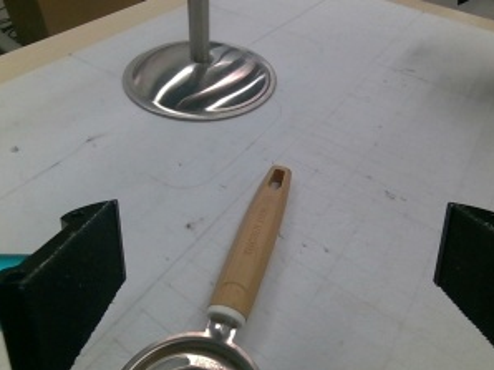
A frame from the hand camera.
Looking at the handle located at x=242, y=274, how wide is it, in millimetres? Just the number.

21

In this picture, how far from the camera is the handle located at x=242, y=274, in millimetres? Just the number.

189

